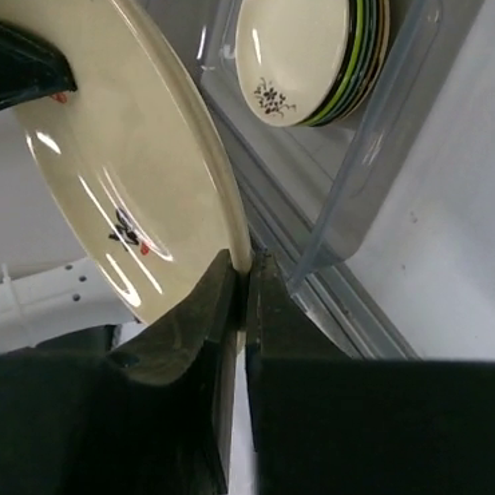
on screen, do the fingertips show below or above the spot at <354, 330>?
Above

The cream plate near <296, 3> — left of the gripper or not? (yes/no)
No

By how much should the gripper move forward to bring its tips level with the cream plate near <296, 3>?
Approximately 12.1 inches

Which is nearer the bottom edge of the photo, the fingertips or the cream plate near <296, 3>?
The fingertips

